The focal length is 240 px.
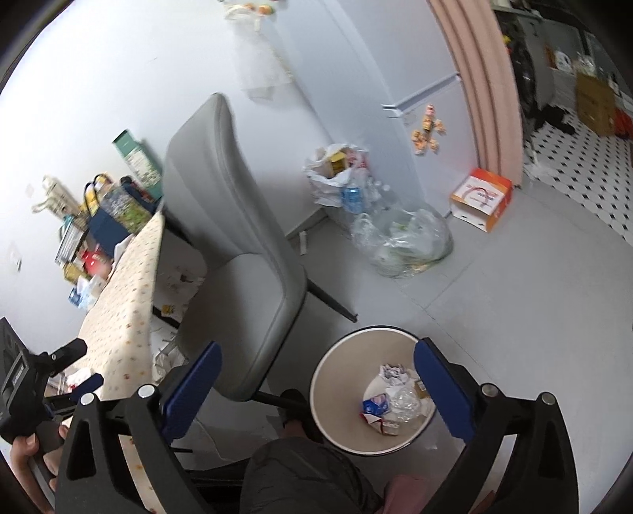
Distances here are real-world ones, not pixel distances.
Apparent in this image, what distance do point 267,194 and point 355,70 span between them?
29.37 inches

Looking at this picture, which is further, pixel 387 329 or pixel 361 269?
pixel 361 269

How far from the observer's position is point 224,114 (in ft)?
1.27

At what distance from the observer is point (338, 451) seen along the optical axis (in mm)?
330

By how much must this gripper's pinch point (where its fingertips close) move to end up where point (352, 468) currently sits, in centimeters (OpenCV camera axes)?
(5.8, 29.2, 17.4)

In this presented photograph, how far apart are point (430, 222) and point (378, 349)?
1.517 feet

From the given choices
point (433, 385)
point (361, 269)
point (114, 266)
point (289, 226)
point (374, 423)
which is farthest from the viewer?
point (289, 226)

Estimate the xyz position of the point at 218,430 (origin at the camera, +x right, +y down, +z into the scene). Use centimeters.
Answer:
(-46.6, 75.9, 90.7)

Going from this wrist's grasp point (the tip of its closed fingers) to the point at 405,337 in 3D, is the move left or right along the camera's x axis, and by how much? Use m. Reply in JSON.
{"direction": "right", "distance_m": 0.161}

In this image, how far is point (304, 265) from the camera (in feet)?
4.17

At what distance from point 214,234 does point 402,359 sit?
0.67 metres

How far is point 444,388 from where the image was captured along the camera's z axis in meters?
0.08

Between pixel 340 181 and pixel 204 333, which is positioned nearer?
pixel 204 333

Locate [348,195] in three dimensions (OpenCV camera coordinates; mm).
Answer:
(125, -296, 908)

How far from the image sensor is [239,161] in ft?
1.36

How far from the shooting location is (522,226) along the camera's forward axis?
29.48 inches

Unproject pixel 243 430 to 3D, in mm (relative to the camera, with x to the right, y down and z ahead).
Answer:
(-315, 689, 857)

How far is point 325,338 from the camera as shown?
37.90 inches

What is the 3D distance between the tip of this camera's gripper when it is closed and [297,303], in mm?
476

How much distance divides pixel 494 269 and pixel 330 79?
928 mm

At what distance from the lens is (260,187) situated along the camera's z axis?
1128 millimetres

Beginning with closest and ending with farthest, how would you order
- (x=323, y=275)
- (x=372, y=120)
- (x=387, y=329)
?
(x=387, y=329) → (x=372, y=120) → (x=323, y=275)

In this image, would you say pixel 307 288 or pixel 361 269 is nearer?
pixel 307 288

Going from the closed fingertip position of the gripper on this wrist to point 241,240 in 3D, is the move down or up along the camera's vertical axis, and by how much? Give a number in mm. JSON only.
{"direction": "up", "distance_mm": 134}

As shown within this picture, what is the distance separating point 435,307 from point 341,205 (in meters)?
0.56

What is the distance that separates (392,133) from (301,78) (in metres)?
0.48

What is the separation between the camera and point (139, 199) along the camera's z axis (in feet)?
2.08
